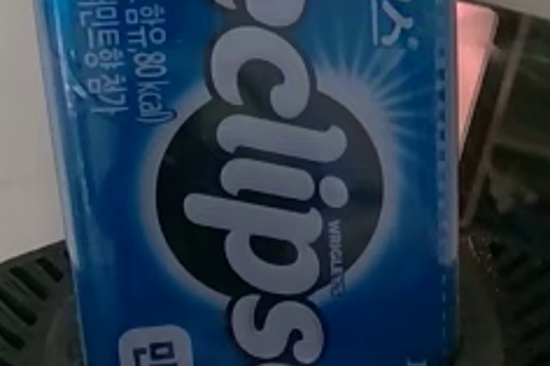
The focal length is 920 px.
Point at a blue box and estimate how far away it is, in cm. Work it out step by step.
Position in the image: (245, 5)
Opposite edges: (64, 188), (453, 180)
Size in the image = sqrt((453 - 64)**2 + (188 - 180)**2) = 389 px
Actual size ~ 3.6 cm
Distance from the camera = focal length * actual size / size in the image = 920 * 3.6 / 389 = 8.5 cm
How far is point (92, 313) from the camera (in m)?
0.085
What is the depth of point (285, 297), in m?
0.087
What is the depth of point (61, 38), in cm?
7.8
